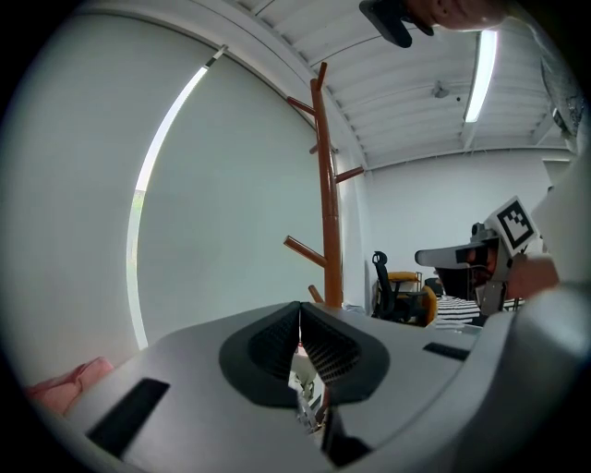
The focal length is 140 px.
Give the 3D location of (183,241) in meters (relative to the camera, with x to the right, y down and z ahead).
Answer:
(-0.400, 0.020, 0.412)

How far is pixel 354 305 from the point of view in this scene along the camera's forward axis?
1530 mm

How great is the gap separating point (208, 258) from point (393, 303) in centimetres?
183.7

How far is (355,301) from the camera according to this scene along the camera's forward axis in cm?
154.0

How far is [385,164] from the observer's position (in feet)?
6.947

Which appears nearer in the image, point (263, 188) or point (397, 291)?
point (263, 188)

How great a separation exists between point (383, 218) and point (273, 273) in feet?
7.407

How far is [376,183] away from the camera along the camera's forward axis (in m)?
2.307

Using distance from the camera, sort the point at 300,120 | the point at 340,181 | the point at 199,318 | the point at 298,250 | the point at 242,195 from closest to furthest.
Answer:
1. the point at 298,250
2. the point at 340,181
3. the point at 199,318
4. the point at 242,195
5. the point at 300,120

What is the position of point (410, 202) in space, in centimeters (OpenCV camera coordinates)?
(191.3, -56.0, 193.0)

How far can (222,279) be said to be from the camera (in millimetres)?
516

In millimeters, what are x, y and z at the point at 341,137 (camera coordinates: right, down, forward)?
(584, -1301, 1560)

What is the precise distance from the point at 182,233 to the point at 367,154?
2.858 meters

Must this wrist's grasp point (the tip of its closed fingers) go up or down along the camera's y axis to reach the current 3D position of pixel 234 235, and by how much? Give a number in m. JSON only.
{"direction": "up", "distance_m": 0.057}

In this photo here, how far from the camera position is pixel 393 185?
211.1cm

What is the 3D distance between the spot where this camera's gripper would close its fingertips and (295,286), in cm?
82.4

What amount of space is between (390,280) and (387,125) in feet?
7.457

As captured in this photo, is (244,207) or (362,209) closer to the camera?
(244,207)

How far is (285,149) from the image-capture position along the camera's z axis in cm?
91.7

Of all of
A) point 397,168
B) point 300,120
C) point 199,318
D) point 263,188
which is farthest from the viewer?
point 397,168

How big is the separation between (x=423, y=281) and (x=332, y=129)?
98.67 inches

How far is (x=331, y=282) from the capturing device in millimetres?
244

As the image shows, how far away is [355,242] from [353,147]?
1405mm

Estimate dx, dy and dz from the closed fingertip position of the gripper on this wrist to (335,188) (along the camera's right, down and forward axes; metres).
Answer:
(0.070, -0.148, 0.157)

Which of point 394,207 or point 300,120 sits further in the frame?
point 394,207

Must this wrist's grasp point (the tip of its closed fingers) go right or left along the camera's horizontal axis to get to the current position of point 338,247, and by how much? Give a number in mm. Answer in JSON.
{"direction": "right", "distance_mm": 70}

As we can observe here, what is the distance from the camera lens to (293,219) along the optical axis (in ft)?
3.030
